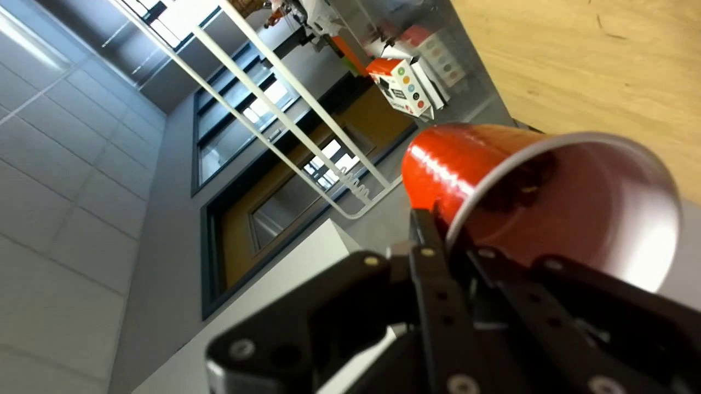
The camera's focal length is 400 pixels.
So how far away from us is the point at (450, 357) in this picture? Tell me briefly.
It's 8 cm away.
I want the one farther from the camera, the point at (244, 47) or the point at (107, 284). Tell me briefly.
The point at (244, 47) is deeper.
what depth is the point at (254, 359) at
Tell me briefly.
About 8 cm from the camera.
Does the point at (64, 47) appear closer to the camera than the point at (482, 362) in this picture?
no
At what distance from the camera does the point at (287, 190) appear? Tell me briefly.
I'd say 341 cm.
